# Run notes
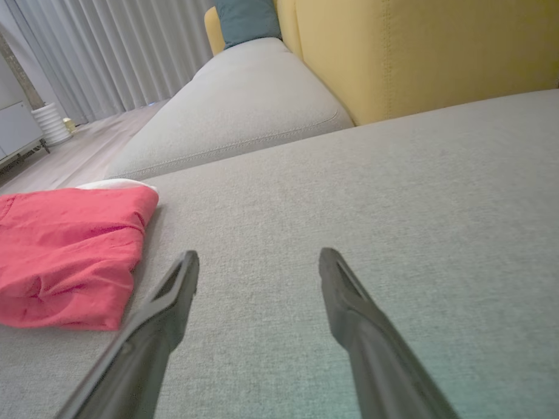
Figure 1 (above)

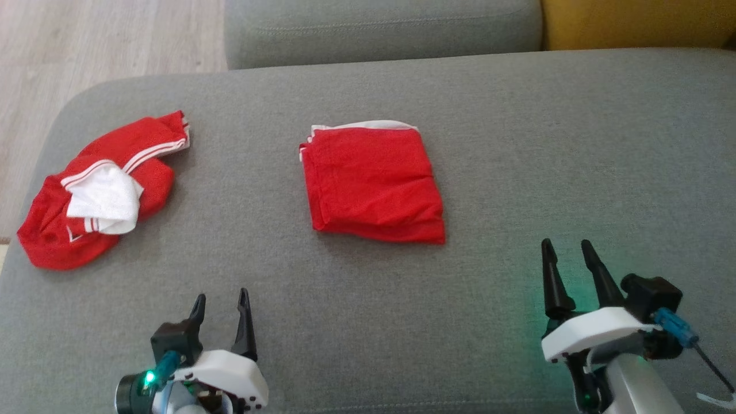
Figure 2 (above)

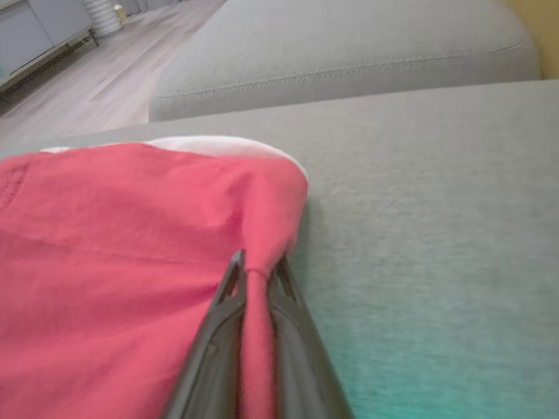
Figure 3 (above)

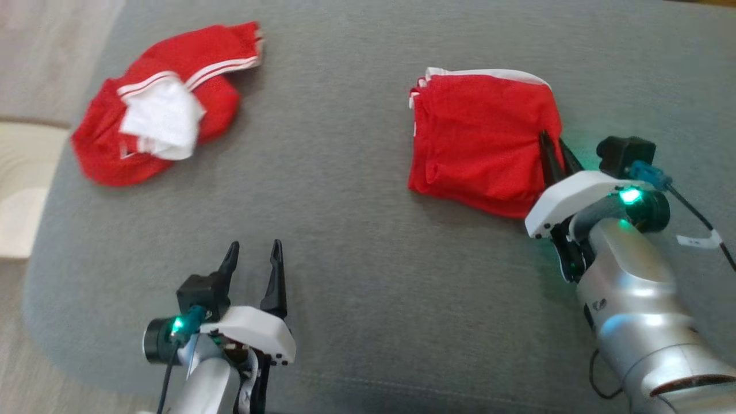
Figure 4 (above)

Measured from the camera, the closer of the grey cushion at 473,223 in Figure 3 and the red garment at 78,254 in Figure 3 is the red garment.
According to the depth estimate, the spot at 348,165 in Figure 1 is 0.299 m from the camera.
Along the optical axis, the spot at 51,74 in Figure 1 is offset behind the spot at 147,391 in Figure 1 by 3.224 m.
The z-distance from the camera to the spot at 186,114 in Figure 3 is 0.451 m.
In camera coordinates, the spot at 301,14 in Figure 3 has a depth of 0.477 m.
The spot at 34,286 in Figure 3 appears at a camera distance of 0.098 m.
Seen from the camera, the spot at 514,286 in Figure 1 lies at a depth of 0.159 m.
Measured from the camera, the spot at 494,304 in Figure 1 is 0.154 m away.
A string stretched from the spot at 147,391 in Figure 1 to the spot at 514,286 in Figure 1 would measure 0.181 m.
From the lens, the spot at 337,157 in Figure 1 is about 0.320 m away.
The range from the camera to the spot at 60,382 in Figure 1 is 0.160 m.
